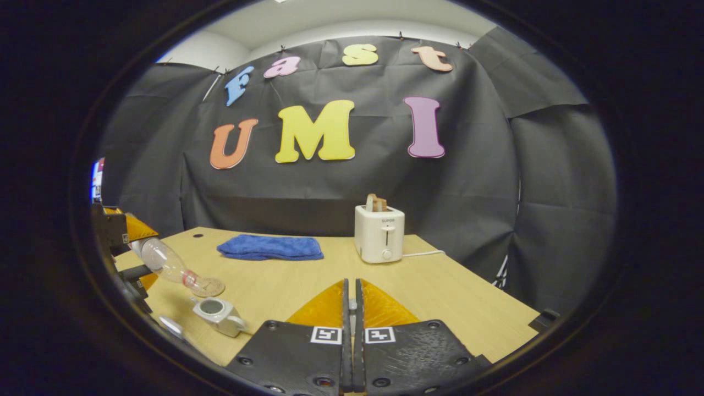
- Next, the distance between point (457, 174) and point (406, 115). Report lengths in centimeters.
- It comes to 32.4 cm.
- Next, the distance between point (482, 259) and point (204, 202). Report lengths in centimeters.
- It comes to 138.1 cm.
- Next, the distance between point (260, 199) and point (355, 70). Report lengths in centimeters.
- It comes to 84.7 cm.
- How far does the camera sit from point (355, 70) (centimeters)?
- Maybe 65.4 cm.
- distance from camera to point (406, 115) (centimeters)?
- 60.2 cm.
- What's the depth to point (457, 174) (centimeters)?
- Roughly 57.9 cm.
